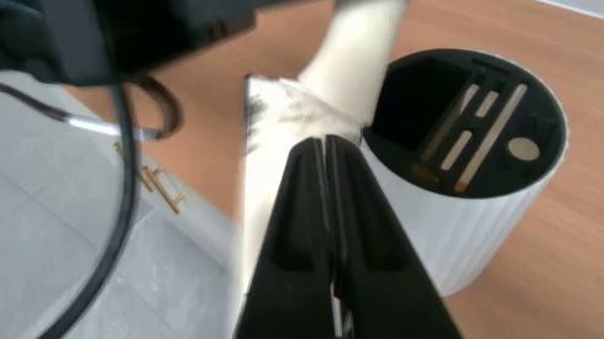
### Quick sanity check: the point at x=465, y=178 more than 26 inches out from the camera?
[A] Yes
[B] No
[B] No

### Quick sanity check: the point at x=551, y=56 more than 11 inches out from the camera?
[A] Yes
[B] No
[A] Yes

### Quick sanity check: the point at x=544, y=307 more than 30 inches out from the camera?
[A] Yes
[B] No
[B] No

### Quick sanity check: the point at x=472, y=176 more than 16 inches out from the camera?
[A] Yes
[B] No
[B] No

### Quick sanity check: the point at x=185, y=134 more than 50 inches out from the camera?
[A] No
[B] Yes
[A] No

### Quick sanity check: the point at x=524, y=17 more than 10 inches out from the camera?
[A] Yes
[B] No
[A] Yes

